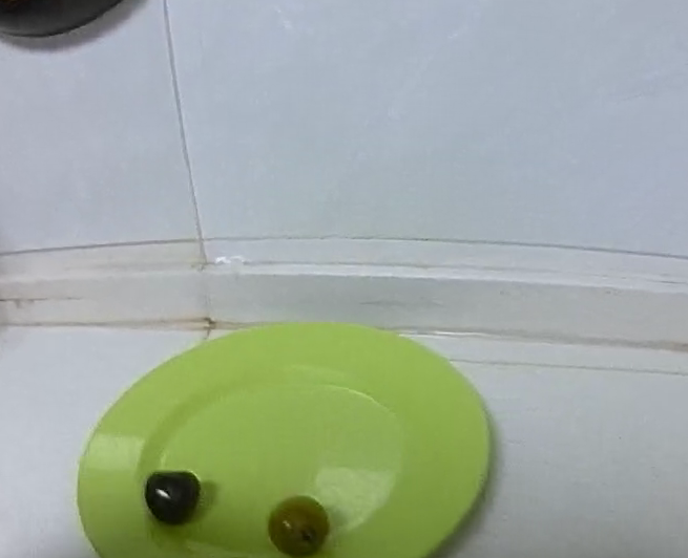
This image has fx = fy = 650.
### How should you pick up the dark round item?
Close the gripper gently around its sides so it doesn't roll away or get squashed.

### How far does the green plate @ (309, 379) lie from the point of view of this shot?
0.390m

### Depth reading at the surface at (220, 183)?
0.437m

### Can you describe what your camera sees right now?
A lime-green plate sits on a white surface in front of a pale tiled wall. Two small round items, one very dark and one yellowish-brown, rest on the plate. Part of a dark object shows at the upper left corner.

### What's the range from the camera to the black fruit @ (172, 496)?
0.289m

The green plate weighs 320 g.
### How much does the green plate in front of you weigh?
The green plate weighs 320 g.

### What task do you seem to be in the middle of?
Possibly moving small fruits onto or off a plate

